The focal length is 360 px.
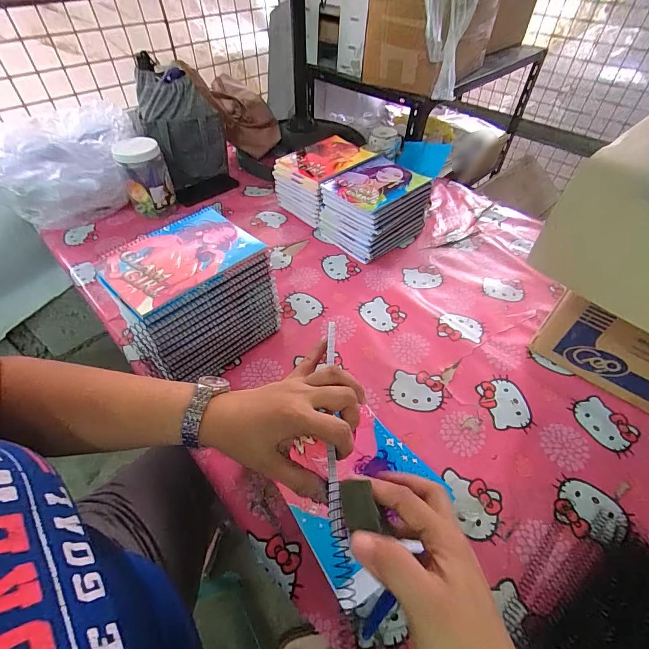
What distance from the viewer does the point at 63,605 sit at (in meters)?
0.20

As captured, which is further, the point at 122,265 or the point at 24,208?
the point at 24,208

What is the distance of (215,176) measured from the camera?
0.96m

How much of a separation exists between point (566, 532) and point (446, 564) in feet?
1.02

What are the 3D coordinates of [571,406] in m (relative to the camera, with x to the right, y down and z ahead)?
(0.371, 0.123, 0.535)

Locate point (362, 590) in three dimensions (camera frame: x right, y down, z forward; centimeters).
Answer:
(3.7, 25.7, 34.3)

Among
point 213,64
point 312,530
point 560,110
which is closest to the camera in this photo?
point 312,530

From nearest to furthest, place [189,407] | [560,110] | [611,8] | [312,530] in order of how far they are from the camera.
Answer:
[189,407], [312,530], [611,8], [560,110]

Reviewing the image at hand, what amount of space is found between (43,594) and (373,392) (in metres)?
0.43

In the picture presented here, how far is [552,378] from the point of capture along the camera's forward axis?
22.36 inches

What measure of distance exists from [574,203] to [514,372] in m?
0.27

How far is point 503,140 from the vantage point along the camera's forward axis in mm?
1514

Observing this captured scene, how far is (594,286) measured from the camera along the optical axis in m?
0.45

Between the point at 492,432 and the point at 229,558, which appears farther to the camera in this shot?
the point at 229,558

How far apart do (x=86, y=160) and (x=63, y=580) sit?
31.63 inches

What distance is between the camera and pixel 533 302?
2.250 ft

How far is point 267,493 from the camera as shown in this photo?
454mm

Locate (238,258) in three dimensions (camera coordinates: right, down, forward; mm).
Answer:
(-121, -93, 500)

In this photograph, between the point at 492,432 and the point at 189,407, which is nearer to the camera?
the point at 189,407

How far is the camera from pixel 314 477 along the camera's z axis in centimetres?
28.2

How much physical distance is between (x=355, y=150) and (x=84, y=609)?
0.90 m

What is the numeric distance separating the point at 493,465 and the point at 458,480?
55 mm

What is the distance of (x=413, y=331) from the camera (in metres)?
0.64
